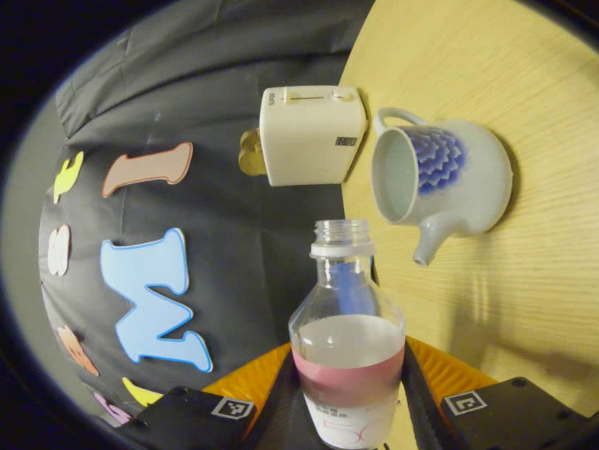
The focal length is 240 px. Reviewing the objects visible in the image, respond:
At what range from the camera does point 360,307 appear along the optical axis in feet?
0.319

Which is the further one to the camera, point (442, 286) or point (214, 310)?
point (214, 310)

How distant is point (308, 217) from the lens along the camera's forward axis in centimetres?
53.4

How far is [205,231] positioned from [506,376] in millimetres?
576

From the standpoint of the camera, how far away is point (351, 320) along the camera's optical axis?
0.094 m

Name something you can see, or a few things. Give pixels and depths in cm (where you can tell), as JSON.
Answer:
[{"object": "toaster", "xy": [311, 133], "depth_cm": 32.0}, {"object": "table", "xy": [567, 193]}, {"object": "teapot", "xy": [440, 175], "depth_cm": 9.1}]

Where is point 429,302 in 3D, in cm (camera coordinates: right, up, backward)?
(13.2, -9.0, -20.0)

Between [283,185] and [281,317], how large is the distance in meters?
0.328

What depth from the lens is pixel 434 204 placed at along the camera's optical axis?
0.322 ft

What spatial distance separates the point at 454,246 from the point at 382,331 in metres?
0.125

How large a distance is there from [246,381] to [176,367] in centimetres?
56.0

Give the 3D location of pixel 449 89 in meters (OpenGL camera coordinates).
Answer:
(0.111, 0.129, -0.127)

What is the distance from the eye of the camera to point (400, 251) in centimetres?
27.6

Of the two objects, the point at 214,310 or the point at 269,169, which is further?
the point at 214,310

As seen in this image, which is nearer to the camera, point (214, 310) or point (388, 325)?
point (388, 325)

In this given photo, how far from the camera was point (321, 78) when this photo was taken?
62.2cm

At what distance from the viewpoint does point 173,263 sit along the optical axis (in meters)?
0.485

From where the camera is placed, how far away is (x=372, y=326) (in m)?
0.092
